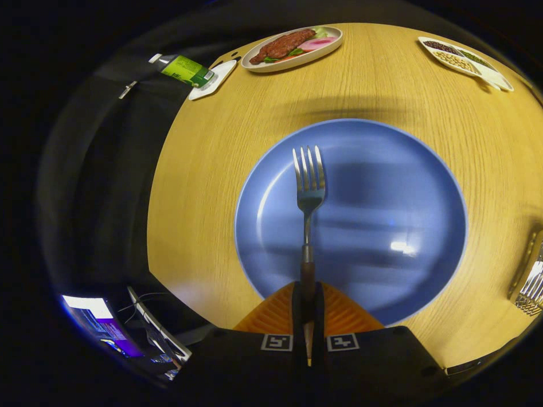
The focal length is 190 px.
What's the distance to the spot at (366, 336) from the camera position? 2.0 inches.
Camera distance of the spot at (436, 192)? 4.3 inches.
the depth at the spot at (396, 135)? 4.8 inches.
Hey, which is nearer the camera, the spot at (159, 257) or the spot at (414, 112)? The spot at (414, 112).
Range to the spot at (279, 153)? 6.9 inches.
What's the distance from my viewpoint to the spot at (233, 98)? 11.3 inches.
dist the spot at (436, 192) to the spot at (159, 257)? 19.3 inches.
